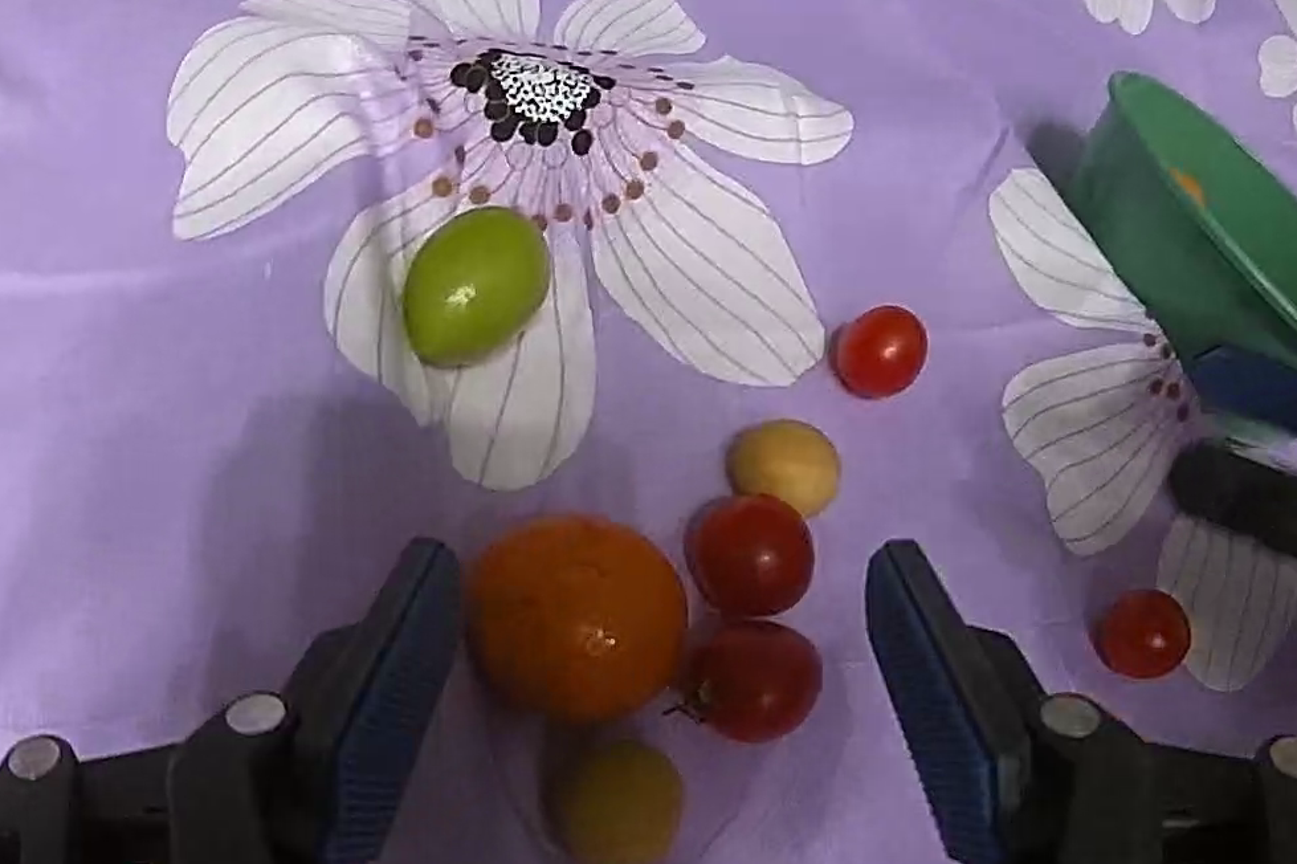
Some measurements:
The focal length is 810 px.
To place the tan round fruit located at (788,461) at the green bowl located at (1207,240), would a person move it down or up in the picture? up
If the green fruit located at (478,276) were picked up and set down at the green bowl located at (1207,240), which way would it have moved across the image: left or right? right
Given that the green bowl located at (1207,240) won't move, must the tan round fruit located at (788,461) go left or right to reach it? right
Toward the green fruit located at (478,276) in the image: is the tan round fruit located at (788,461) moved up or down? up
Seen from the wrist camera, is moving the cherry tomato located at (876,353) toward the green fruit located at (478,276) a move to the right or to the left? left
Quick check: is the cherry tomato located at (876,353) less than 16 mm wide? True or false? False.
